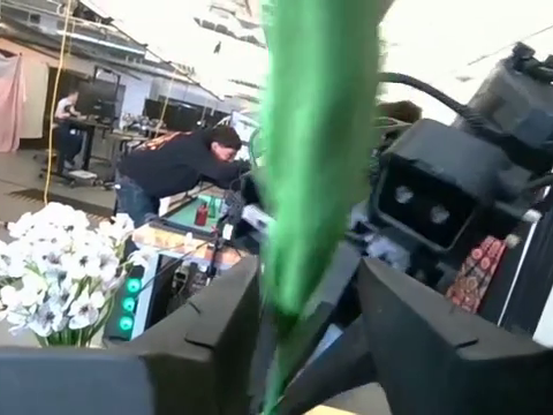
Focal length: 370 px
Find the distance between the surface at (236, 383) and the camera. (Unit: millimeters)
The surface at (236, 383) sits about 74 mm away.
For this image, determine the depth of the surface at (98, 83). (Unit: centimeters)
Around 506.2 cm.
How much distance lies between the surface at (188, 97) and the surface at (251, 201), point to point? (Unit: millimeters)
Estimated: 5280 mm.
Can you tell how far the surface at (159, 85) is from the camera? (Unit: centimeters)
511.1 cm.
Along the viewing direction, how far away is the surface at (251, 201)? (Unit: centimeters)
The depth is 23.1 cm.
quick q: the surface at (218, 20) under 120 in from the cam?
No
